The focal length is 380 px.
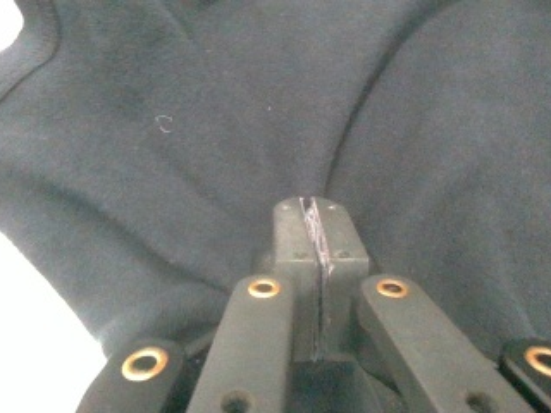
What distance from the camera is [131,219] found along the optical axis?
0.122 meters

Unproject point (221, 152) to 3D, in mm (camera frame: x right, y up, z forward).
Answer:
(-21, 21, 142)

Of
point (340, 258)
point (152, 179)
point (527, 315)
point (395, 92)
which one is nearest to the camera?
point (340, 258)

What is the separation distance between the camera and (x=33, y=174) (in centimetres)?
12.1

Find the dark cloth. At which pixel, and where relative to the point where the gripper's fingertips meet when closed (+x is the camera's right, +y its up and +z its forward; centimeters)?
(457, 129), offset (6.4, 3.8, 3.5)

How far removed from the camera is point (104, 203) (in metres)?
0.123

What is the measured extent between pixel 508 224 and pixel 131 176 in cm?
13.2

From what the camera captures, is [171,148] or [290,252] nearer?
[290,252]

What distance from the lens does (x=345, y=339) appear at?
8.4 centimetres

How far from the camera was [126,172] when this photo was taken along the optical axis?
13.2 cm

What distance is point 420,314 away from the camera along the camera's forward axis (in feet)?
0.214

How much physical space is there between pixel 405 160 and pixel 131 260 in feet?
0.336

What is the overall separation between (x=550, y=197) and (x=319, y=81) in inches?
3.80

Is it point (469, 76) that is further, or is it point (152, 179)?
point (469, 76)

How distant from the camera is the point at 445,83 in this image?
0.532 feet

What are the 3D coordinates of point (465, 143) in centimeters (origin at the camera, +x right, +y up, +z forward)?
(7.4, 2.4, 14.5)

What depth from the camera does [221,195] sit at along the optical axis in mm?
133

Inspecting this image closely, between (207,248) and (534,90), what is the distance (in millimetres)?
157
